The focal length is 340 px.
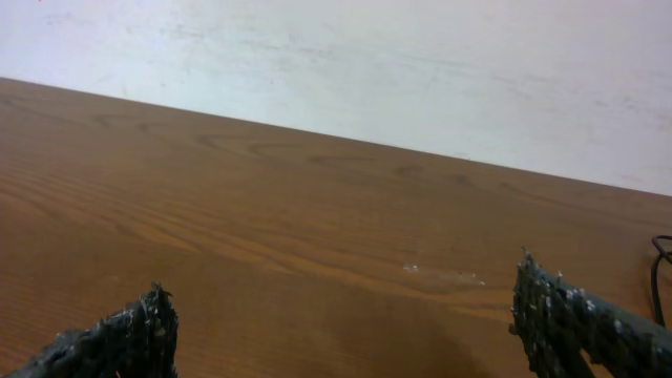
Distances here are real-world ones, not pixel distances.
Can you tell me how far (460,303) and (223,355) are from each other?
21.4 cm

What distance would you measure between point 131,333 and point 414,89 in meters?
0.549

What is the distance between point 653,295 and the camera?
1.168 feet

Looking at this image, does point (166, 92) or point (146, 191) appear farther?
point (166, 92)

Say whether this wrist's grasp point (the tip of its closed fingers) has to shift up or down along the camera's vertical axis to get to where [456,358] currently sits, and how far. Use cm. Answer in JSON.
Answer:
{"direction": "down", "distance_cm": 10.2}

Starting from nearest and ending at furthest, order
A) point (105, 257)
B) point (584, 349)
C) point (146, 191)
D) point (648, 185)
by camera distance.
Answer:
1. point (584, 349)
2. point (105, 257)
3. point (146, 191)
4. point (648, 185)

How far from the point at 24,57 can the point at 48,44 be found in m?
0.073

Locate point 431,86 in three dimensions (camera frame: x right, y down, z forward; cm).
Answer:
(16.0, -16.4, 55.3)

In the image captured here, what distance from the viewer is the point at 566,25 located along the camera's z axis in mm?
480

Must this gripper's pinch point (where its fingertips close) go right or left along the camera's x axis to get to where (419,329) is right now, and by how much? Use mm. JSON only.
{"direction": "right", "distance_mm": 74}

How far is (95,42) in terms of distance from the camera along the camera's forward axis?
626mm

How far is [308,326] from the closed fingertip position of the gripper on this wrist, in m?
0.205

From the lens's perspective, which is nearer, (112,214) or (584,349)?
(584,349)

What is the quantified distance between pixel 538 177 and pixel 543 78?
0.529 ft

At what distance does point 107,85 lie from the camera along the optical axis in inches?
26.17

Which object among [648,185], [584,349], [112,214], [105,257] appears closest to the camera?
[584,349]

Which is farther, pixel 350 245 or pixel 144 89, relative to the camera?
pixel 144 89

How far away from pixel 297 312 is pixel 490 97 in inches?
17.91

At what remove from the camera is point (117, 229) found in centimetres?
35.6

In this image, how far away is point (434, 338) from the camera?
0.284m

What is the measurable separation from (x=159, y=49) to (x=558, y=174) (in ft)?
2.423

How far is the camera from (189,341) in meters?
0.258

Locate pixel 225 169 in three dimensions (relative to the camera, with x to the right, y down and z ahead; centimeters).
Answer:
(-15.3, -2.6, 48.4)

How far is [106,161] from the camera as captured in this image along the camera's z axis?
46.9 centimetres

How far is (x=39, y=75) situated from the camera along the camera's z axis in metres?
0.684

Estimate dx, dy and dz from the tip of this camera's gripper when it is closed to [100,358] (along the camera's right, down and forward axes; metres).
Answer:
(-0.047, 0.000, -0.026)

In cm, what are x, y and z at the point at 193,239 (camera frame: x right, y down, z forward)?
(-14.5, 5.5, 35.4)
